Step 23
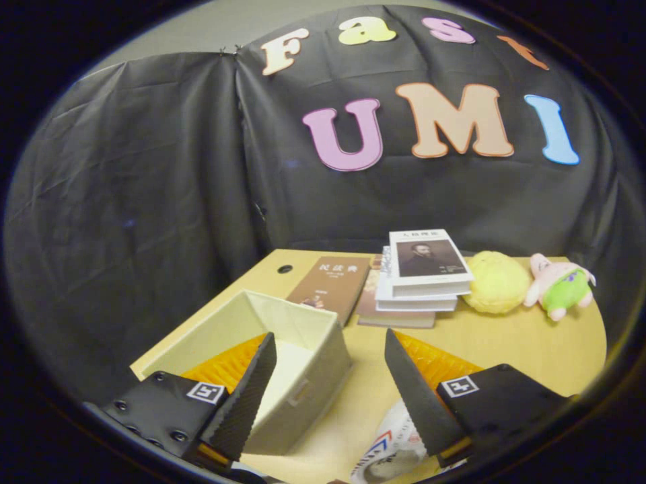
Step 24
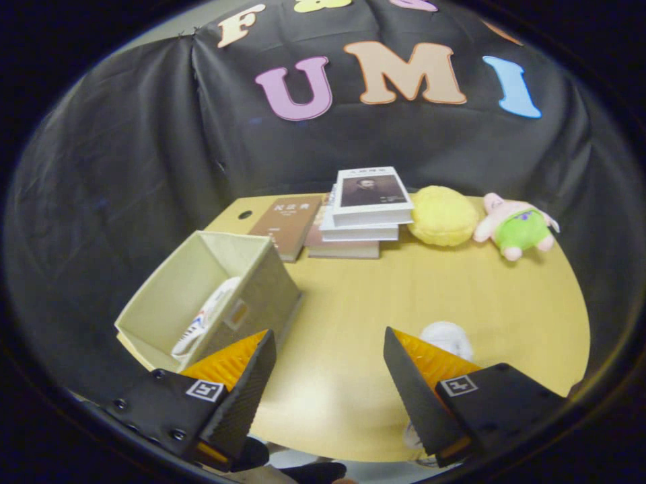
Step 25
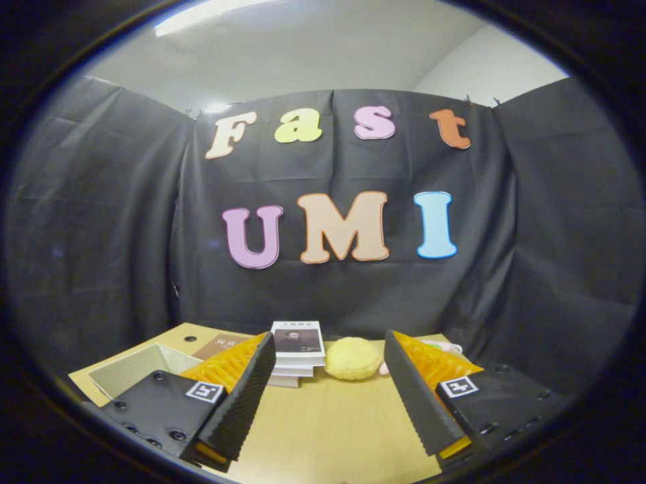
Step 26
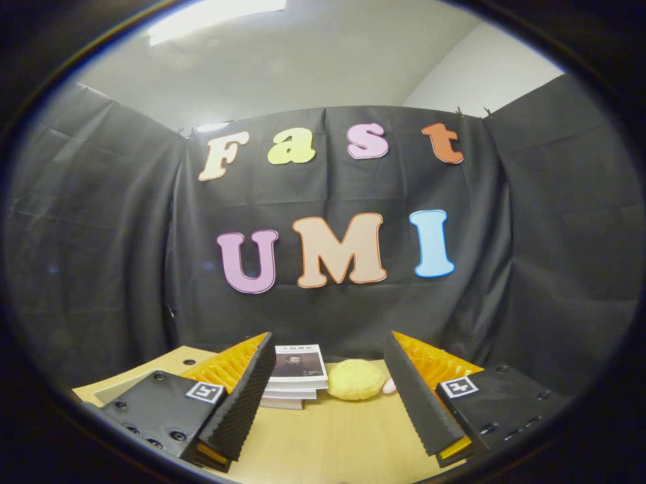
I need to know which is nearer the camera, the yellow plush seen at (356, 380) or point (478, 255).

yellow plush seen at (356, 380)

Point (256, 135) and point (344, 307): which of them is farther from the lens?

point (256, 135)

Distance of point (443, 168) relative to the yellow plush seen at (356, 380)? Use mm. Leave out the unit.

1076

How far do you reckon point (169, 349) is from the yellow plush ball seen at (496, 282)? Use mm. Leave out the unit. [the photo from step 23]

606

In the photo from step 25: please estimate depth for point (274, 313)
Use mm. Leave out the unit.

950

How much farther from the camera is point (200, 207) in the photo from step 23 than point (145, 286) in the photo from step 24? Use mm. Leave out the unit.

529

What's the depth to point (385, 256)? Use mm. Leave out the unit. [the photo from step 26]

898

